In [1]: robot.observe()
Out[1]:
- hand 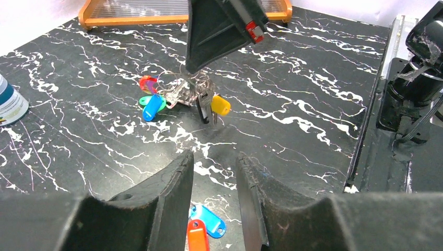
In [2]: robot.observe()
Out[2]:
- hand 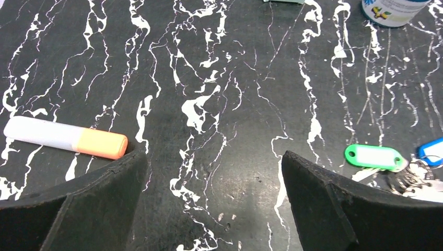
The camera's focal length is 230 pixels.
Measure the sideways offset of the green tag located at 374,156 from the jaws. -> 152 millimeters right
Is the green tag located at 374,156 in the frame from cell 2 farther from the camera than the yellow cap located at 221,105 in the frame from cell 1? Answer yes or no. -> No
